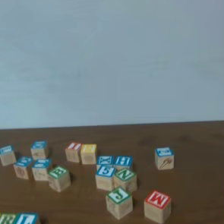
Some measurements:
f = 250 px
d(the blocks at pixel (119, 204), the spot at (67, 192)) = 4.6 inches
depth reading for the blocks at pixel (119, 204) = 14.3 inches
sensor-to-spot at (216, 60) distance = 22.7 inches
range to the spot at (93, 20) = 22.1 inches
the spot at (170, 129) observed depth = 24.2 inches
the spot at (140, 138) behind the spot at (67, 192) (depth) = 5.9 inches
